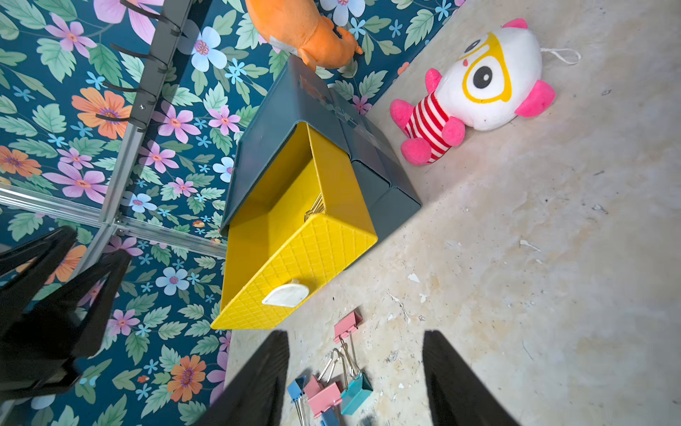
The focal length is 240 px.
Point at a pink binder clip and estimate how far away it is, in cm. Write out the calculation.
Position in the image: (346, 326)
Opposite edges: (334, 336), (360, 315)
Size in pixels = sqrt((360 - 334)**2 + (336 - 315)**2) = 33 px
Actual size ~ 5.5 cm
Distance from the camera = focal length * actual size / size in pixels = 240 * 5.5 / 33 = 40.0 cm
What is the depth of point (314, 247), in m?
0.184
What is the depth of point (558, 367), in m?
0.204
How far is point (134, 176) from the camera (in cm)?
62.2
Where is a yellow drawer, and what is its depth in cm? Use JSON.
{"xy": [282, 247], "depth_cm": 17.7}
